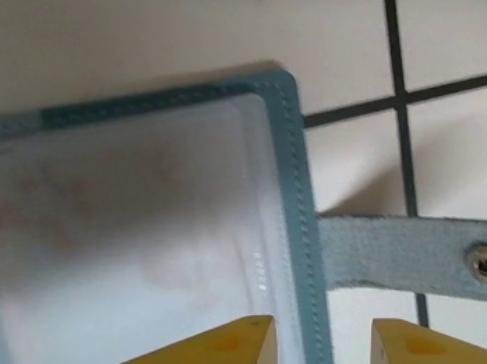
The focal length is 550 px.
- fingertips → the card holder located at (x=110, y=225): 0.055 metres.
